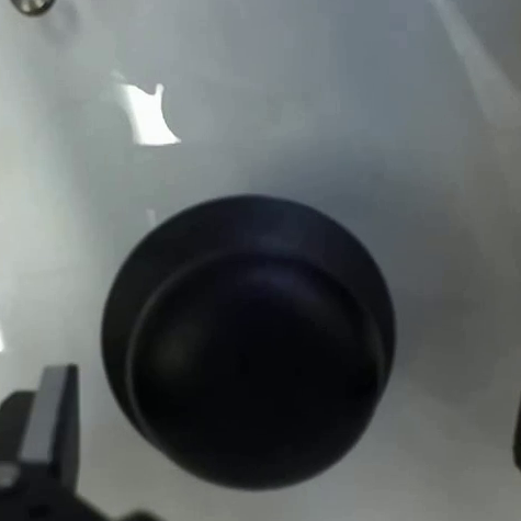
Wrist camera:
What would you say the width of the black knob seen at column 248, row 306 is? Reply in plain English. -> Close to 2.2 inches.
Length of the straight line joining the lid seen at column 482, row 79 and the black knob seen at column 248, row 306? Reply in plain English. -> ~3.4 inches
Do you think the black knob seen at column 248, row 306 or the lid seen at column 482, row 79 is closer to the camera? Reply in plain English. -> The closer one is the black knob.
